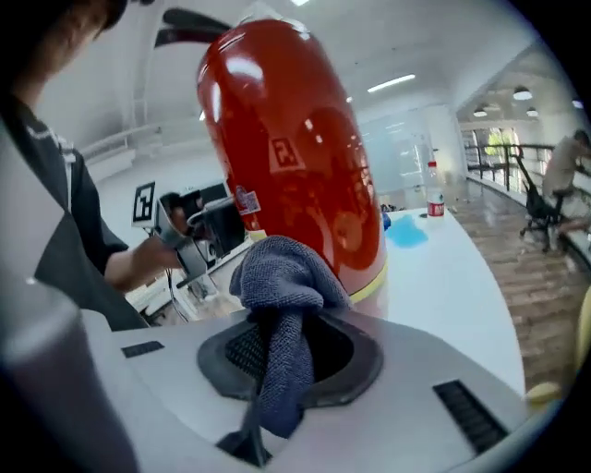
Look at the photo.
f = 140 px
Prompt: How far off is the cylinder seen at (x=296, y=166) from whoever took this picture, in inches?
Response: 3.5 in

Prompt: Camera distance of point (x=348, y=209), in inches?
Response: 3.8 in

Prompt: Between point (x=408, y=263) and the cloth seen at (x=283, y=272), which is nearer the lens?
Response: The cloth seen at (x=283, y=272)

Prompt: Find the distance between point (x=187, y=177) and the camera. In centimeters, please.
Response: 264.8 cm

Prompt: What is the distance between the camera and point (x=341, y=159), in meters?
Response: 0.091 m

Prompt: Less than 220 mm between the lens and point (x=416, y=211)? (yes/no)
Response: No

